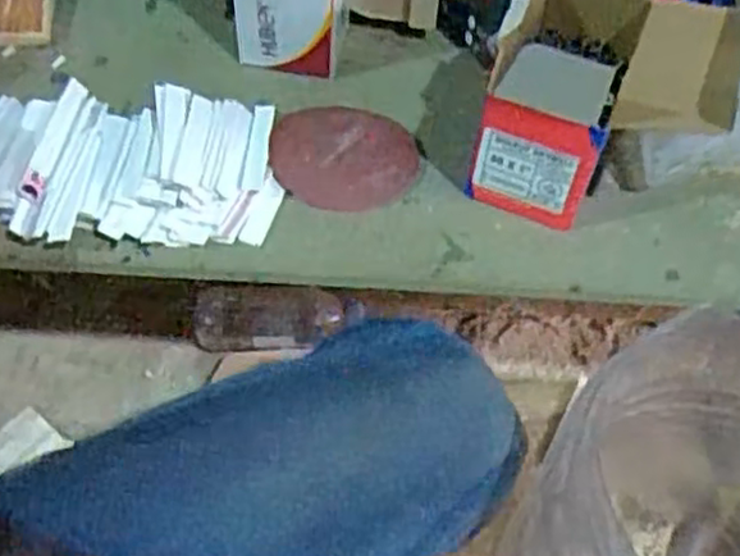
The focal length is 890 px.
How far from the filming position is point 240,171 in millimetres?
571

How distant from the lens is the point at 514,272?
1.804ft

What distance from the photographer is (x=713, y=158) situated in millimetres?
607

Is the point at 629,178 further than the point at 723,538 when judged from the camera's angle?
No

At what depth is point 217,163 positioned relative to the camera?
565mm

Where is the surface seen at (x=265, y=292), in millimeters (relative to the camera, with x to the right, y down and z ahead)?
(-91, 12, 779)

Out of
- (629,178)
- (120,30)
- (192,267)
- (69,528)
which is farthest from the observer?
(120,30)

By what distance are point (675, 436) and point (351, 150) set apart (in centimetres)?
33.4

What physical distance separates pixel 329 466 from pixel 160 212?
192 millimetres

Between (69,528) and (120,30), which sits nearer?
(69,528)

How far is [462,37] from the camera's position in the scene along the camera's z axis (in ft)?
2.193

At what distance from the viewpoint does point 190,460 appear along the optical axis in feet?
1.523

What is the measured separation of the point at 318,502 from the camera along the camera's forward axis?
0.465 m

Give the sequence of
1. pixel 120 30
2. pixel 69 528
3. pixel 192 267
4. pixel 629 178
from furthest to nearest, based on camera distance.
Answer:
1. pixel 120 30
2. pixel 629 178
3. pixel 192 267
4. pixel 69 528

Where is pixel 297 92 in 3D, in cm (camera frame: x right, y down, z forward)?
(-5.1, -13.1, 62.7)

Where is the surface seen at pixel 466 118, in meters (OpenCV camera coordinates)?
(0.067, -0.110, 0.610)

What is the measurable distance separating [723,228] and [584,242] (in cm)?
9.6

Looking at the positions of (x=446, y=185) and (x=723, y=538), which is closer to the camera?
(x=446, y=185)

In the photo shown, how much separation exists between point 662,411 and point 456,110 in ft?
0.821

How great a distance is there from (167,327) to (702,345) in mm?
459

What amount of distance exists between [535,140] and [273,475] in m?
0.243

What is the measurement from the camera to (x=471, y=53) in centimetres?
66.1

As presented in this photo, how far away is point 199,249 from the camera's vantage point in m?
0.543
